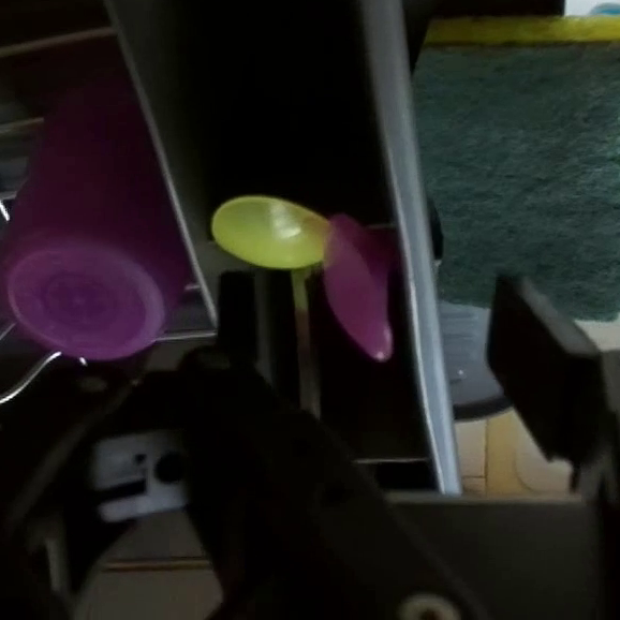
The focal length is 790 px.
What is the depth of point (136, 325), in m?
0.245
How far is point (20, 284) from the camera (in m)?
0.241
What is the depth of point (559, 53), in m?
0.239
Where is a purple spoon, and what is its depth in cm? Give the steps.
Position in the image: (356, 267)
Edge pixels: (324, 286), (388, 288)
Span in pixels = sqrt((388 - 324)^2 + (288 - 286)^2) = 64 px
True span ≈ 1.5 cm
Depth = focal length * true span / span in pixels = 790 * 1.5 / 64 = 18.5 cm
